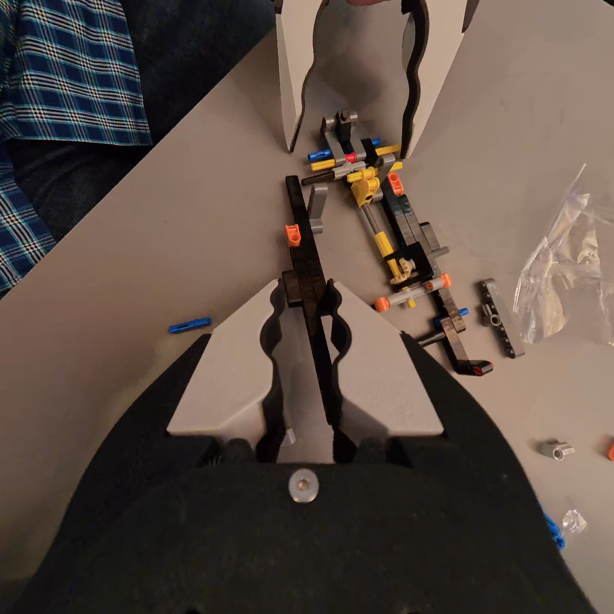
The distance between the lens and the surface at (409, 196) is 19.0 cm.
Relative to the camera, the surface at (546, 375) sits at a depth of 17.5 cm.
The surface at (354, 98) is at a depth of 19.9 cm.
